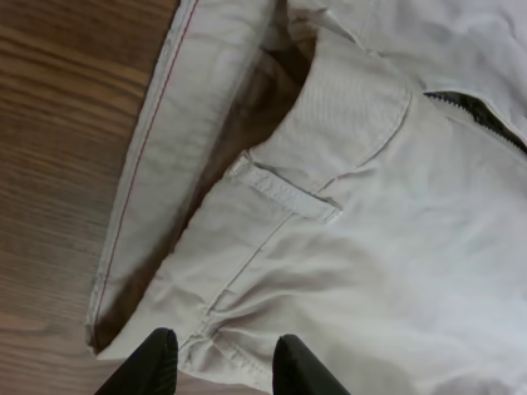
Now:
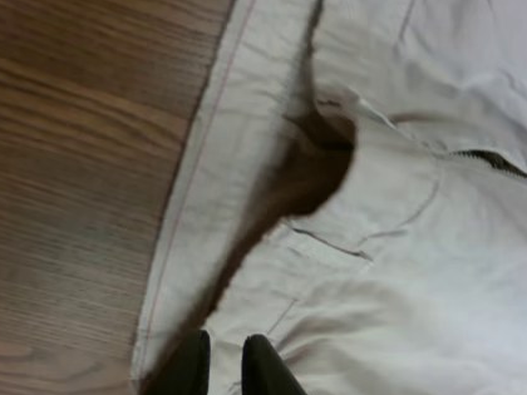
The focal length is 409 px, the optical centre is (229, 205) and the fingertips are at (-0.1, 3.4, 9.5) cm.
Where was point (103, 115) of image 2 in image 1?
[111, 86]
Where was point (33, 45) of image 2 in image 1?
[40, 13]
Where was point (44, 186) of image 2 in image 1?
[55, 159]
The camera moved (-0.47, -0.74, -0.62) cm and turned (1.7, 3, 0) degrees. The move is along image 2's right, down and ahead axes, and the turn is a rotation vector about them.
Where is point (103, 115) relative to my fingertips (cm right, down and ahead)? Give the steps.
In image 1: (111, 86)
Lens distortion: small
Without the rotation = (111, 86) rotated by (-1.7, -3, 0) degrees = (89, 97)
Shift in y = 97 - 115 = -18 px
Pixels from centre = 97 - 205 = -108 px
Depth = (focal length · move down - pixels from centre · move ahead) / shift = (409 · (-0.74) - (-108) · (-0.62)) / (-18) = (-302.66 - 66.96) / (-18) = -369.62 / (-18) = 20.5 cm
Right of the camera = (x - centre x) · depth / focal length = (103 - 229) · 20.5 / 409 = -6.3 cm
Down from the camera = (y - centre y) · depth / focal length = (115 - 205) · 20.5 / 409 = -4.5 cm
From the fingertips = (right, down, depth) - fingertips = (-6.3, -4.5, 20.5) - (-0.1, 3.4, 9.5) = (-6.2, -7.9, 11.0) cm
Would the fingertips close on that exact spot? no
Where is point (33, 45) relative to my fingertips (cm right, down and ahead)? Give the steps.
In image 1: (40, 13)
Lens distortion: small
Without the rotation = (40, 13) rotated by (-1.7, -3, 0) degrees = (16, 23)
Shift in y = 23 - 45 = -22 px
Pixels from centre = 23 - 205 = -182 px
Depth = (focal length · move down - pixels from centre · move ahead) / shift = (409 · (-0.74) - (-182) · (-0.62)) / (-22) = (-302.66 - 112.84) / (-22) = -415.5 / (-22) = 18.9 cm
Right of the camera = (x - centre x) · depth / focal length = (33 - 229) · 18.9 / 409 = -9.1 cm
Down from the camera = (y - centre y) · depth / focal length = (45 - 205) · 18.9 / 409 = -7.4 cm
From the fingertips = (right, down, depth) - fingertips = (-9.1, -7.4, 18.9) - (-0.1, 3.4, 9.5) = (-9.0, -10.8, 9.4) cm
Would the fingertips close on that exact spot? no
